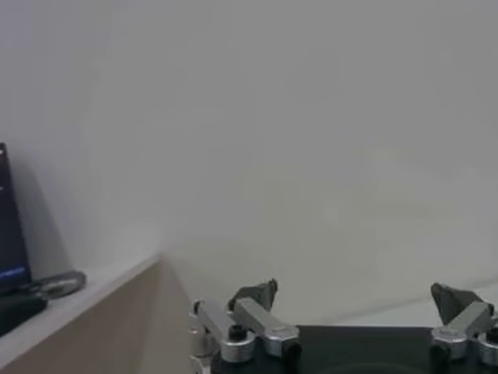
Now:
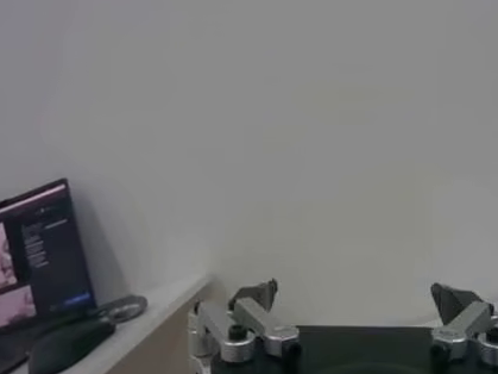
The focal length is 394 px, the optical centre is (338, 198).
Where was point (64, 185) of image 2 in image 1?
[2, 150]
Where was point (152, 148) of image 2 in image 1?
[103, 118]
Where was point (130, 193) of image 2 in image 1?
[76, 164]
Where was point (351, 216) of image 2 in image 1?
[307, 202]
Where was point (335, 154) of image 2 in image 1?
[295, 138]
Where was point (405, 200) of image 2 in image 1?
[362, 190]
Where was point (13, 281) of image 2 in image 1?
out of view
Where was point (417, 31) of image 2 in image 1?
[384, 21]
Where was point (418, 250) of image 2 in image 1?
[372, 240]
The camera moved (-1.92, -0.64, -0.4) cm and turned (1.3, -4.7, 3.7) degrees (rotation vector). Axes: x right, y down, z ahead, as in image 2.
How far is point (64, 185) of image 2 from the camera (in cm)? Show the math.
Match in image 1: (2, 150)
Lens distortion: too large to triangulate
Estimated depth ≈ 69.4 cm
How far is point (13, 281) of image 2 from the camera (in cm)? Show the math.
Match in image 1: out of view, so can't triangulate
Estimated depth ≈ 70.2 cm
